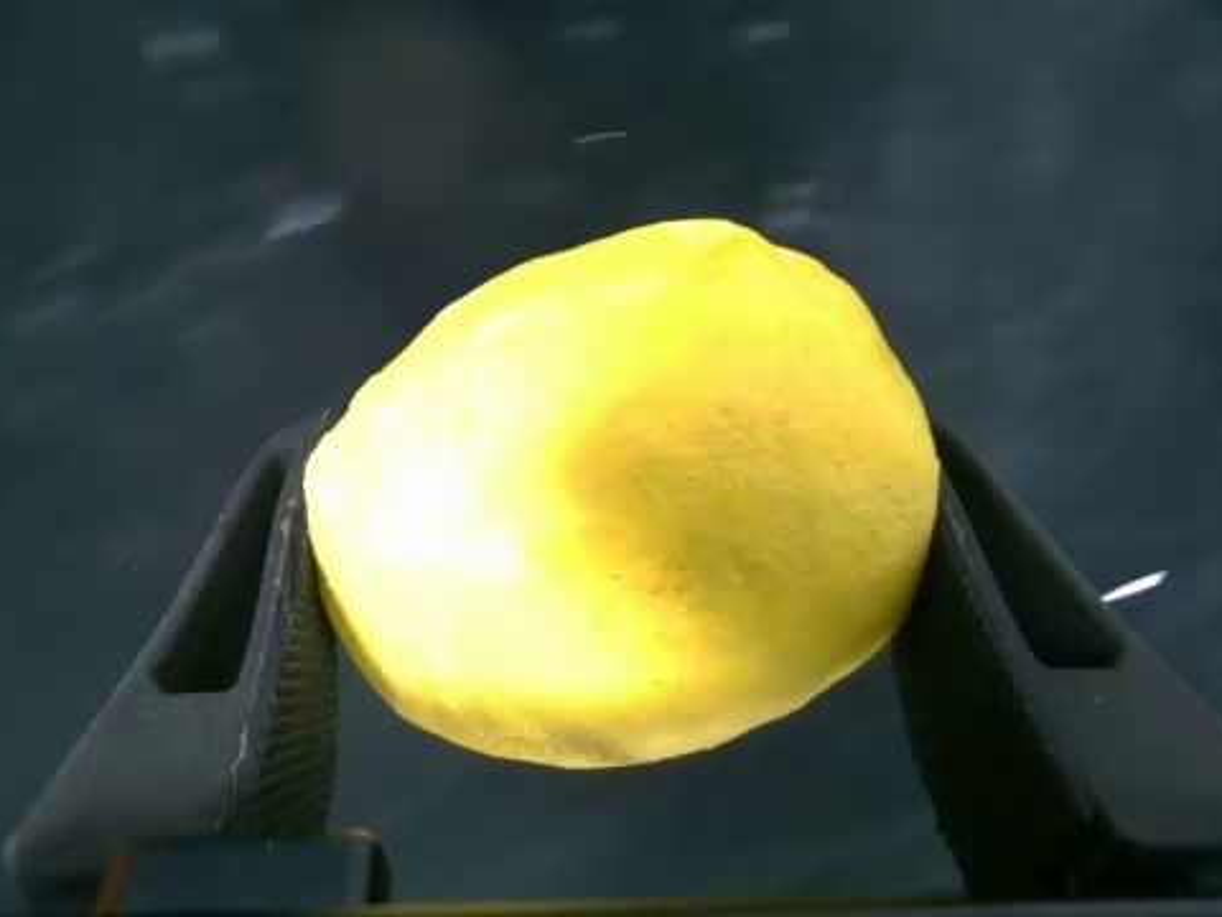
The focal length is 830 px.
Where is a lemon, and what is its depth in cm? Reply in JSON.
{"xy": [622, 482], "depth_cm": 7.7}
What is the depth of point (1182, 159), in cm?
19.8
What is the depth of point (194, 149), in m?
0.15
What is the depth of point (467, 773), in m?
0.19
